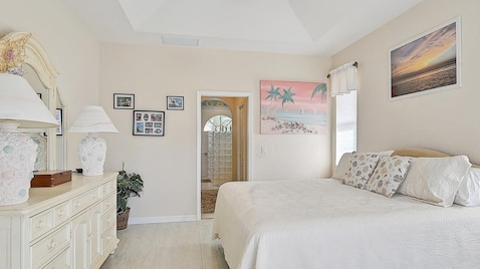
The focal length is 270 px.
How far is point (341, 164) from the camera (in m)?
3.304
